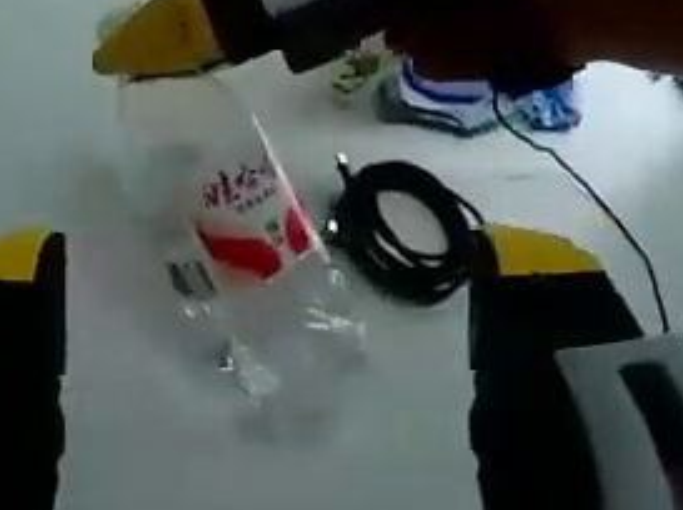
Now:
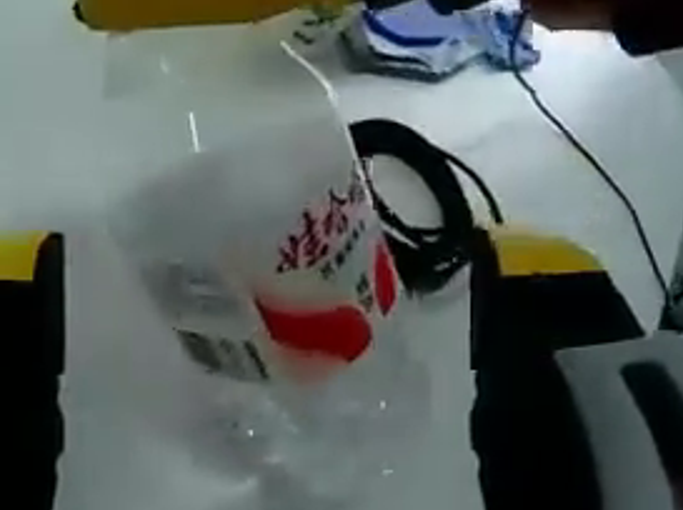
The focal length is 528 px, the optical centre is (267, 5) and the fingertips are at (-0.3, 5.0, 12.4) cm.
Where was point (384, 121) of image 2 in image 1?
[400, 162]
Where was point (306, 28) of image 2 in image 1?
[343, 81]
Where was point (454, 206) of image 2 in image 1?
[459, 237]
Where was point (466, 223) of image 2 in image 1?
[462, 252]
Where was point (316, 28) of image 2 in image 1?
[352, 81]
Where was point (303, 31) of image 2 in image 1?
[341, 82]
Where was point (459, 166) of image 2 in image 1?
[466, 206]
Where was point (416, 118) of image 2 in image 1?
[433, 163]
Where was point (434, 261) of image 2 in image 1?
[434, 281]
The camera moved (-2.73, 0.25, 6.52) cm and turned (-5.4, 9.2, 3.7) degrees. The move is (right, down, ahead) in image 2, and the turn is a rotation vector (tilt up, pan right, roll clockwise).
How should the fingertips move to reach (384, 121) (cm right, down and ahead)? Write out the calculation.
Same point in image 1: (400, 162)
Lens distortion: too large to triangulate
Depth ≈ 29.8 cm
Right of the camera ≈ 6.8 cm
Down from the camera ≈ 6.8 cm
Offset = (right, down, depth) - fingertips = (6.8, 6.8, 29.8) - (-0.3, 5.0, 12.4) = (7.1, 1.8, 17.4) cm
Between the fingers? no
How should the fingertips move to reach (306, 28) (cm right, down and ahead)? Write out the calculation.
Same point in image 1: (343, 81)
Lens distortion: small
With the camera's turn undone = (343, 81) rotated by (5.4, -9.2, -3.7) degrees = (260, 28)
Disparity in x = 260 - 306 = -46 px
Pixels from centre = 260 - 267 = -7 px
Depth = (focal length × move right - pixels from centre × move ahead) / disparity = (528 × (-2.73) - (-7) × 6.52) / (-46) = (-1441.44 - (-45.64)) / (-46) = -1395.8 / (-46) = 30.3 cm
Right of the camera = (x - centre x) × depth / focal length = (306 - 267) × 30.3 / 528 = 2.2 cm
Down from the camera = (y - centre y) × depth / focal length = (28 - 5) × 30.3 / 528 = 1.3 cm
Offset = (right, down, depth) - fingertips = (2.2, 1.3, 30.3) - (-0.3, 5.0, 12.4) = (2.5, -3.7, 17.9) cm
Between the fingers? no
